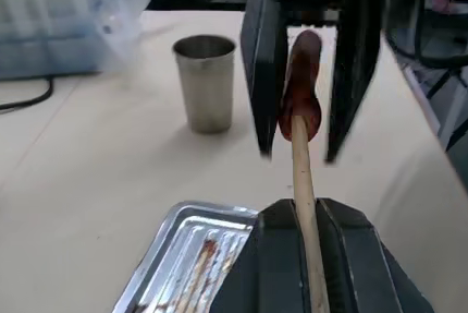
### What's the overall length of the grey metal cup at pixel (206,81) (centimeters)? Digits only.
9.8

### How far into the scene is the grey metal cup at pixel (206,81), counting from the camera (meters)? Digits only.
0.405

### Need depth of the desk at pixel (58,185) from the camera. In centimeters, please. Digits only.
37.7

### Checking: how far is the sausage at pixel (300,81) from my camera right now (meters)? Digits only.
0.141

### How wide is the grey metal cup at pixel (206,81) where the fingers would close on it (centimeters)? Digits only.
5.1

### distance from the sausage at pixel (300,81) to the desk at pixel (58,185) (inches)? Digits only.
12.2

